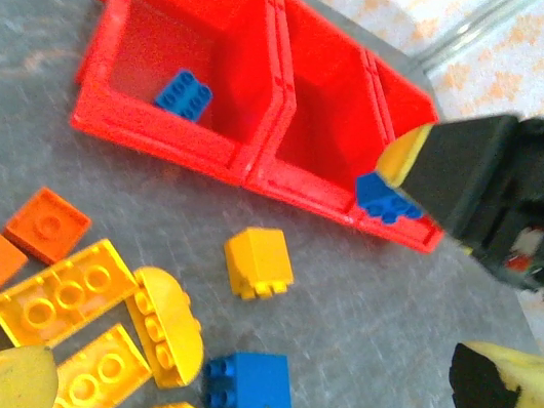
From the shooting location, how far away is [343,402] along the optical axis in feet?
1.000

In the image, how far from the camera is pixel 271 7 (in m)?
0.323

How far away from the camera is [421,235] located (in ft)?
1.359

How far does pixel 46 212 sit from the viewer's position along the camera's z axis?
209 mm

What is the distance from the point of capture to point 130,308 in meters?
0.224

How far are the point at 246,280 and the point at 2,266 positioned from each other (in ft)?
0.476

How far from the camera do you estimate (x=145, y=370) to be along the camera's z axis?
0.676 ft

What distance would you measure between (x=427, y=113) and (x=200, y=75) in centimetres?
26.6

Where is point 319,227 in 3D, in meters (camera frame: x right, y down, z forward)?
(0.043, 0.021, 0.375)

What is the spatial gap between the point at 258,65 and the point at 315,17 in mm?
107

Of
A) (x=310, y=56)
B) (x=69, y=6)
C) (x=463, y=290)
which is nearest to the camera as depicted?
(x=69, y=6)

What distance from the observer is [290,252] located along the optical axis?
1.100ft

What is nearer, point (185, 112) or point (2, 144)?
point (2, 144)

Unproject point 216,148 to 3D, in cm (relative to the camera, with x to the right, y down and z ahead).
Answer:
(-3.8, -3.8, 27.3)

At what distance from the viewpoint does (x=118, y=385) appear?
0.645 ft

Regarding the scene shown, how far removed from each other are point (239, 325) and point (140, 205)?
105 mm

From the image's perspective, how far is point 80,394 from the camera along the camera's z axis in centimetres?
18.4

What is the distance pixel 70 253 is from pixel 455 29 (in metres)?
0.791

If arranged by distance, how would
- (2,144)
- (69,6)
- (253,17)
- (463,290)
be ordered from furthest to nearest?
(463,290), (253,17), (69,6), (2,144)

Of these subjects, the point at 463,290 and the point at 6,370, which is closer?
the point at 6,370

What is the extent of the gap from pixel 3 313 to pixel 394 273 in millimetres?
355

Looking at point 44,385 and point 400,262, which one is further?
point 400,262

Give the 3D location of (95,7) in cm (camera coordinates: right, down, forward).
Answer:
(-13.7, -15.3, 30.8)
